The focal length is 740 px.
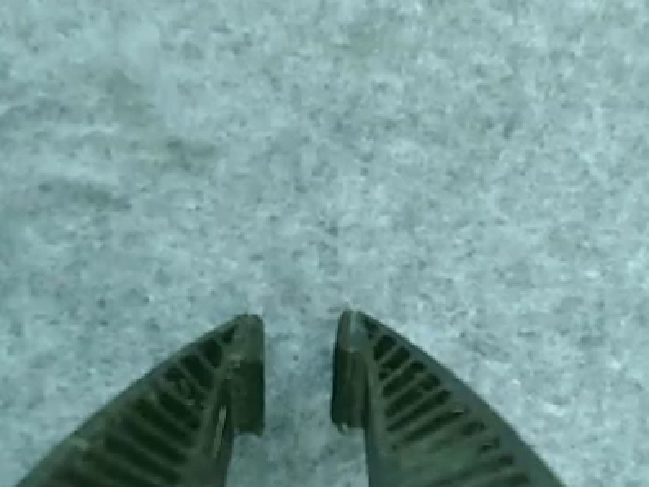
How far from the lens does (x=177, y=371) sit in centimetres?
11.6

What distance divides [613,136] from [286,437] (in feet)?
0.348

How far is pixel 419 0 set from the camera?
177mm

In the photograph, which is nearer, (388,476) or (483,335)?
(388,476)

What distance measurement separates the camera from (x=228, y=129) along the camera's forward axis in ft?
0.545

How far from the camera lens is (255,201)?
166 millimetres

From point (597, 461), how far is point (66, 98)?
0.471ft

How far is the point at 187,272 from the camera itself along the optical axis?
0.161 meters

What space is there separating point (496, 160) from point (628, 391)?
61 mm

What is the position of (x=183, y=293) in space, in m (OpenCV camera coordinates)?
(-0.030, 0.011, 0.161)

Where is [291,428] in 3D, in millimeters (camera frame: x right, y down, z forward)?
(-7, 37, 150)

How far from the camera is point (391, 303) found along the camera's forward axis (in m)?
0.168

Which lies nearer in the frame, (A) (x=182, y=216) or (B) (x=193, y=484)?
(B) (x=193, y=484)

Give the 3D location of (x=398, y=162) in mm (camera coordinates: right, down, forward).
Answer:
(17, -19, 172)

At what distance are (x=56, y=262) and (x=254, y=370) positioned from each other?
5.8 cm

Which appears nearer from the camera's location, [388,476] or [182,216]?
[388,476]

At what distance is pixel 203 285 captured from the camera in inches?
6.36

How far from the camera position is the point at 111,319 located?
0.157m

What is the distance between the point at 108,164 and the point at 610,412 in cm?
12.6

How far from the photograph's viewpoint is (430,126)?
6.87 inches
